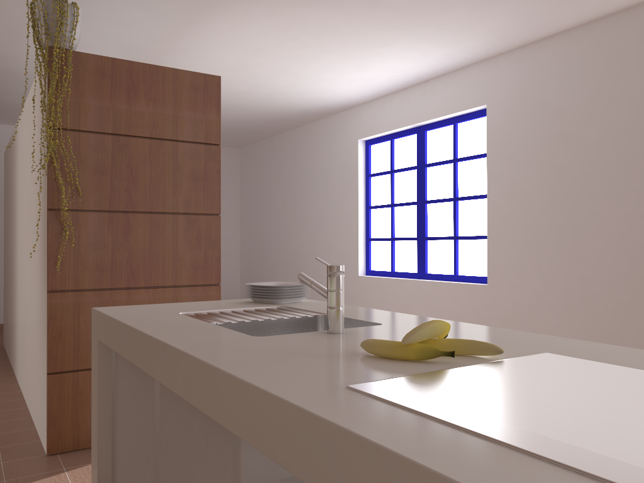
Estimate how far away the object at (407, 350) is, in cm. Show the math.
Edges: (361, 346), (454, 355)
Actual size ≈ 18.2 cm
Apparent size = √((454 − 361)² + (355 − 346)²) = 93 px
Focal length ≈ 560 px
Distance = focal length × actual size / apparent size = 560 × 18.2 / 93 = 109.6 cm
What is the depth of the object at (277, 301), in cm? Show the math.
Edges: (251, 299), (304, 299)
Actual size ≈ 21.3 cm
Apparent size = 304 − 251 = 53 px
Distance = focal length × actual size / apparent size = 560 × 21.3 / 53 = 225.1 cm
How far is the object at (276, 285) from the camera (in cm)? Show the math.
Edges: (245, 286), (306, 286)
Actual size ≈ 24.1 cm
Apparent size = 306 − 245 = 61 px
Distance = focal length × actual size / apparent size = 560 × 24.1 / 61 = 221.2 cm
